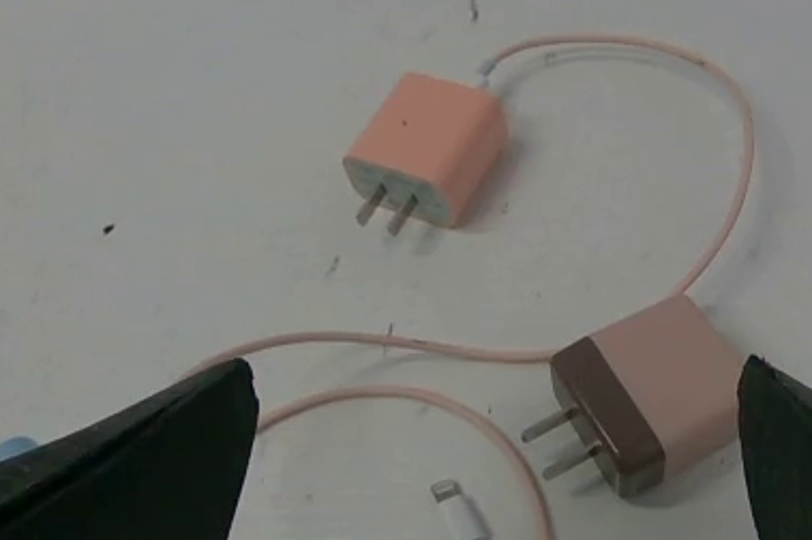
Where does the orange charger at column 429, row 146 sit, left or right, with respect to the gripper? Left.
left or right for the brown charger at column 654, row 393 Right.
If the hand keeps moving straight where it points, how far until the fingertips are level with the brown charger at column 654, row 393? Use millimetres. 39 millimetres.
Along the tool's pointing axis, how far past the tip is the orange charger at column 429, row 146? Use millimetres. 132 millimetres.
